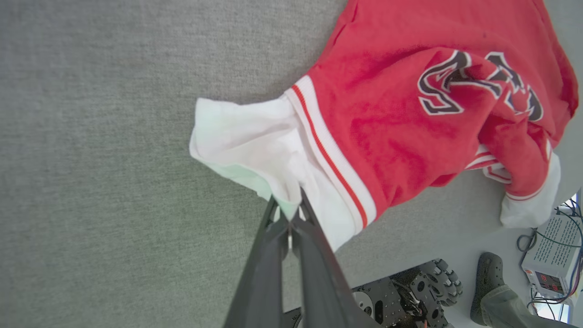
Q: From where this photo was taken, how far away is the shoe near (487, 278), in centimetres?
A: 71.4
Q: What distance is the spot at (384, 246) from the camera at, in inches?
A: 7.6
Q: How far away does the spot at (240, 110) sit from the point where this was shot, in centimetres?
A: 11.1
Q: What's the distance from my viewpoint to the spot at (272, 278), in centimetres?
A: 6.2
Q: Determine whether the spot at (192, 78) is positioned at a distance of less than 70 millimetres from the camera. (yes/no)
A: No
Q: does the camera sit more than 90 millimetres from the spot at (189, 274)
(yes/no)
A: Yes
